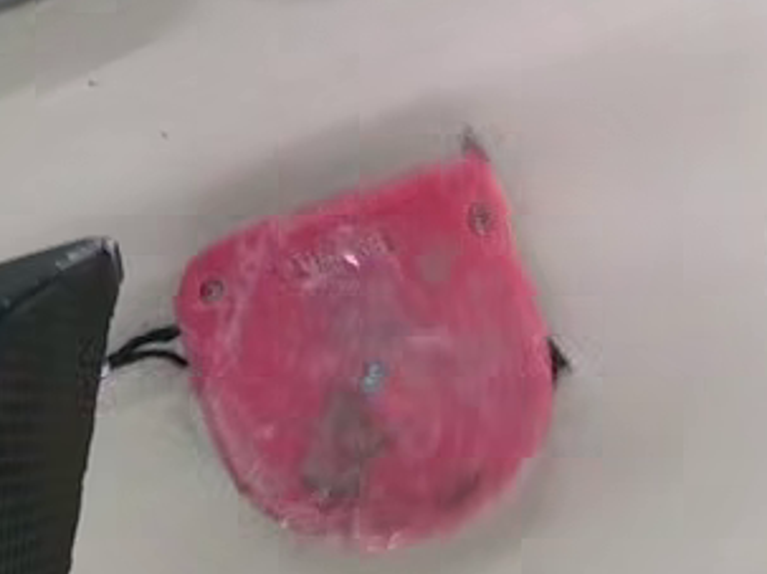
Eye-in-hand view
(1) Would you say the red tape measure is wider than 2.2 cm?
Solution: Yes.
